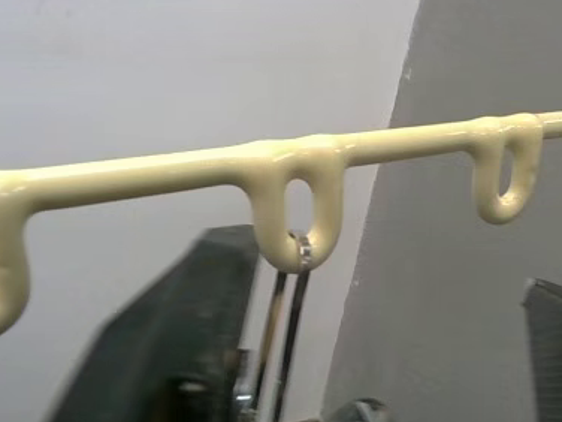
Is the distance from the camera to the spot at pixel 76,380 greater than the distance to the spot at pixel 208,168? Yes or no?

No

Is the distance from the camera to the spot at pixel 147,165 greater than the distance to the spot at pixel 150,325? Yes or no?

Yes

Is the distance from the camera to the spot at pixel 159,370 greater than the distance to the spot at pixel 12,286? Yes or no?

No

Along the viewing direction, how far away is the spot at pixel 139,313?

7.7 centimetres

